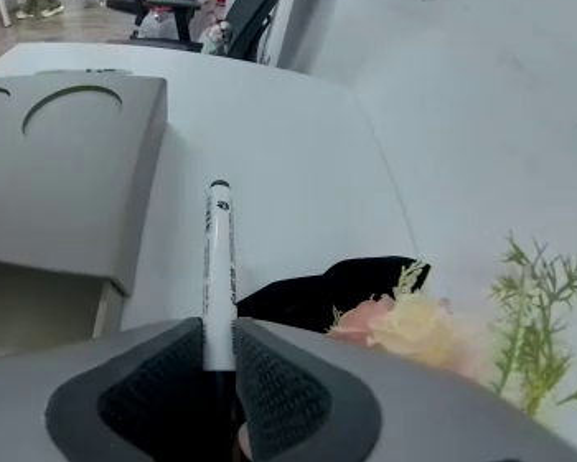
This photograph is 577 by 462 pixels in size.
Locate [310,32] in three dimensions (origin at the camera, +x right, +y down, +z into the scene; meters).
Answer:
(0.099, -0.579, 0.617)

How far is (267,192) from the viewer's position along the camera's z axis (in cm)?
22.6

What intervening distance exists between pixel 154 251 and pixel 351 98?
14.93 inches

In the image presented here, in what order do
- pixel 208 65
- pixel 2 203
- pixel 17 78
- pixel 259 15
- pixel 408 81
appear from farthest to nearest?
pixel 259 15 → pixel 208 65 → pixel 408 81 → pixel 17 78 → pixel 2 203

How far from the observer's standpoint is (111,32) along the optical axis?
1664mm

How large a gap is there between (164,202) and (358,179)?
20.6 centimetres

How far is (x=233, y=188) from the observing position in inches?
8.41

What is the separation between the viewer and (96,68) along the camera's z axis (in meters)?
0.223

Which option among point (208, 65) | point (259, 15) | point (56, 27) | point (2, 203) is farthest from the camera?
point (56, 27)

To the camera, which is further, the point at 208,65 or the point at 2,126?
the point at 208,65

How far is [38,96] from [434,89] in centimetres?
38.3

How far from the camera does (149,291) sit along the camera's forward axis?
5.87 inches

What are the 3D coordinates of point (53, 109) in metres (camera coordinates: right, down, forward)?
(-0.177, -0.092, 0.121)

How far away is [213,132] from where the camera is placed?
238mm

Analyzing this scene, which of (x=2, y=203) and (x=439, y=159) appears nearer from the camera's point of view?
(x=2, y=203)

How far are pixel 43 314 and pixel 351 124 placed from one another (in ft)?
1.273

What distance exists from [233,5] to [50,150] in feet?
3.807

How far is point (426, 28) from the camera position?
235 millimetres

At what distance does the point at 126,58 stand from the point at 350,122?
0.340 m

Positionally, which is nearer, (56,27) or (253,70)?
(253,70)

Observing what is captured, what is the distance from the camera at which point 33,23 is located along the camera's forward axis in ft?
4.565

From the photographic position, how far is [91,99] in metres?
0.138

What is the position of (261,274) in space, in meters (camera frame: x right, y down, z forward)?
(-0.019, 0.033, 0.186)
